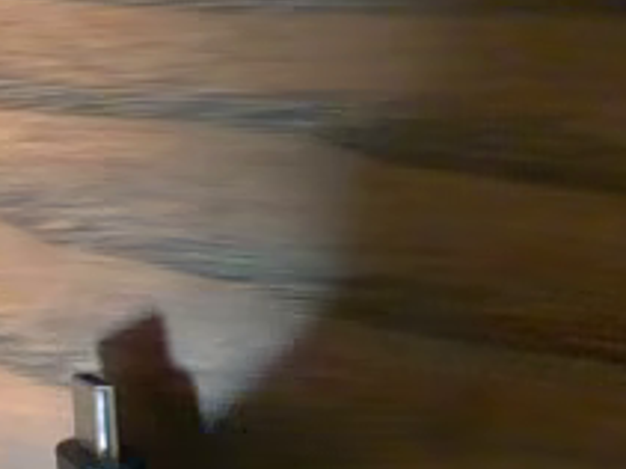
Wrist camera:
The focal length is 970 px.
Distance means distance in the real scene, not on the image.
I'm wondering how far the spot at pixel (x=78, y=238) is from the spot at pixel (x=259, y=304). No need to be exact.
2 cm.

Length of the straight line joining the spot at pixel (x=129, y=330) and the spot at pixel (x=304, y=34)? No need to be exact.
3 cm.

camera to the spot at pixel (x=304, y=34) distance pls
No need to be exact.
8 cm.

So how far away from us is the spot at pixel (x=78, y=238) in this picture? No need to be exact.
9 cm.

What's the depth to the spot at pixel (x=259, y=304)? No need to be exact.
9 cm.

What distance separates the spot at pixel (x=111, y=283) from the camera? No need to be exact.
9 cm.

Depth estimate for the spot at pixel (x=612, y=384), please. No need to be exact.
8 cm.

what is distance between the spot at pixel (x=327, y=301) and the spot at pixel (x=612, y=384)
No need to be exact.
2 cm.

